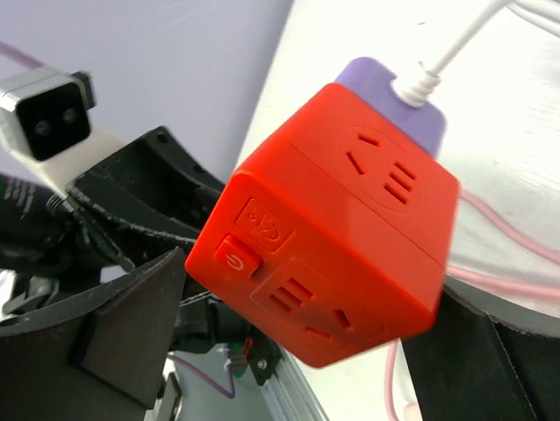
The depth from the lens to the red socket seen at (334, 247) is 8 centimeters.
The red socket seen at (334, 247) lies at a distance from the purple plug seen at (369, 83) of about 7 centimeters.
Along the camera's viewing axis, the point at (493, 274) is 27 centimeters out.
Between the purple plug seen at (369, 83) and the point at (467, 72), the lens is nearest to the purple plug seen at (369, 83).
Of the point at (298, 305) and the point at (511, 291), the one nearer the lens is the point at (298, 305).
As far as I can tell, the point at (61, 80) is 20 centimeters from the camera.
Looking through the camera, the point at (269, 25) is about 64 centimeters away.
